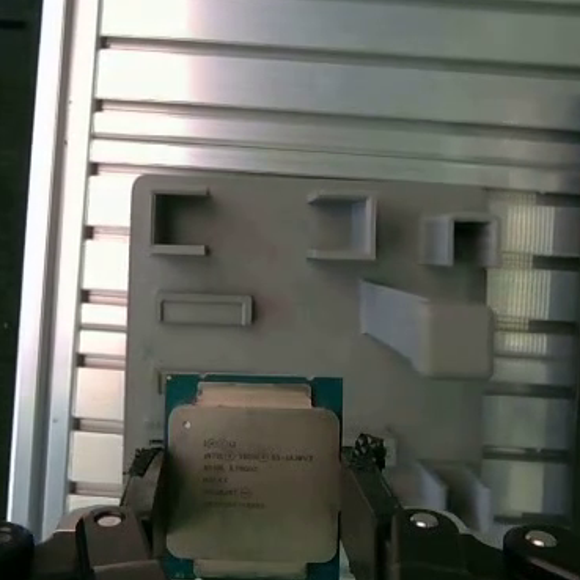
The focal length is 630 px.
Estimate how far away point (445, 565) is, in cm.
9.6
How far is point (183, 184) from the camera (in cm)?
38.0
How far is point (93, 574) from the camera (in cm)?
9.2
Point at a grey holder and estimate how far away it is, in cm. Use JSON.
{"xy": [445, 338], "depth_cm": 23.9}
